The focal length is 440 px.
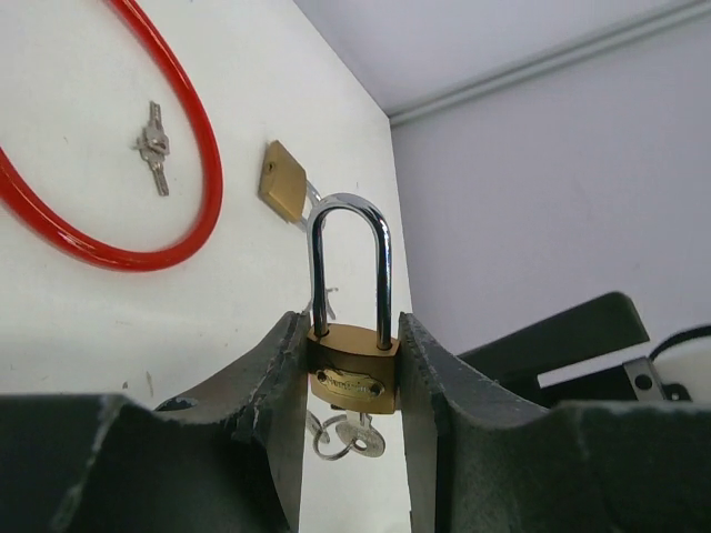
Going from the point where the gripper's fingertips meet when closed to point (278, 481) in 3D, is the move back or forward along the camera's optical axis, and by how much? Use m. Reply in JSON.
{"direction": "back", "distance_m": 0.061}

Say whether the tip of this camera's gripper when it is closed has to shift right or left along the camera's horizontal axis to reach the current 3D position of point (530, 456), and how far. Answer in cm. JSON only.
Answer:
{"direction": "right", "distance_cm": 1.7}

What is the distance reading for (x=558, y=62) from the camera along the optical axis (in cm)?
71.3

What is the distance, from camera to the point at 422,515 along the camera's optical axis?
0.317ft

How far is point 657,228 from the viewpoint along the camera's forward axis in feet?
2.032

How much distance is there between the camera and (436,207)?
77.3 cm

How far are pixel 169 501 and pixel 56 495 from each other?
19 mm

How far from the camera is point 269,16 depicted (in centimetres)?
48.5

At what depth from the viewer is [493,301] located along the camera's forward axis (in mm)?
700

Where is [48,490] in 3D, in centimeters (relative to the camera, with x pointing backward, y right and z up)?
(-3.1, -2.2, -1.6)

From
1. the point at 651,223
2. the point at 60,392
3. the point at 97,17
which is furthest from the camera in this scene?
the point at 651,223

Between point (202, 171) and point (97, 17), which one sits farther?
point (202, 171)

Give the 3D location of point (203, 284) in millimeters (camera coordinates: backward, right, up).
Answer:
(-320, -112, -10)

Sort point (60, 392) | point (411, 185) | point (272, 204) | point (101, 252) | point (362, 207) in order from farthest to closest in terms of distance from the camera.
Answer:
point (411, 185), point (272, 204), point (101, 252), point (60, 392), point (362, 207)

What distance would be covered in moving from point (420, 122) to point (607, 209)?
360 mm

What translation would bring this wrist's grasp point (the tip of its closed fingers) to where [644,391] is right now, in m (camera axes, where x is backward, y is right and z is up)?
(-0.021, 0.114, -0.030)

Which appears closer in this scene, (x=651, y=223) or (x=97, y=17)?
(x=97, y=17)

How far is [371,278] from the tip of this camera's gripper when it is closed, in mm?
445

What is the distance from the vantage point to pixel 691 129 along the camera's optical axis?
62.2 centimetres

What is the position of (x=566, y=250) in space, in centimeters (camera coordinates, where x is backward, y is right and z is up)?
(-66.7, 32.3, 3.2)

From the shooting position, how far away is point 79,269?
0.239 meters

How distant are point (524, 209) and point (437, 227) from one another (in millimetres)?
147

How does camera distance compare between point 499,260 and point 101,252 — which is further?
point 499,260

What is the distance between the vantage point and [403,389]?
0.431 ft

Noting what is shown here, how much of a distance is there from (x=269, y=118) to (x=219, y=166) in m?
0.125

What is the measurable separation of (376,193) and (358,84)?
0.606 feet

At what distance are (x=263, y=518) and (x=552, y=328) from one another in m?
0.137
